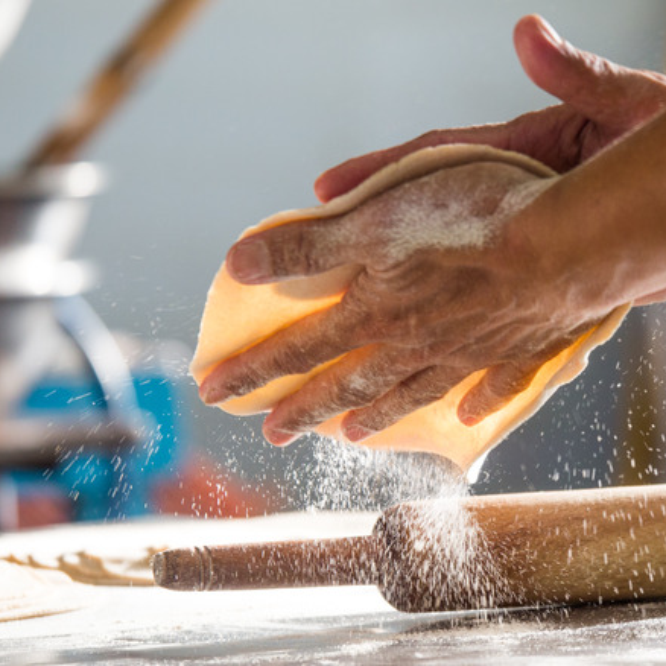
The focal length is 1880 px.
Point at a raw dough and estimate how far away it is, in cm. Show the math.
Position in the image: (321, 291)
Edge pixels: (209, 294), (583, 367)
Size in the image = √((583 - 209)² + (367 - 294)²) = 381 px
True size ≈ 18.8 cm
Distance from the camera = focal length · true size / size in the image = 1880 · 18.8 / 381 = 92.8 cm
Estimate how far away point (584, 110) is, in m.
0.962
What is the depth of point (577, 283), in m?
0.807
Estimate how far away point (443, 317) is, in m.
0.852
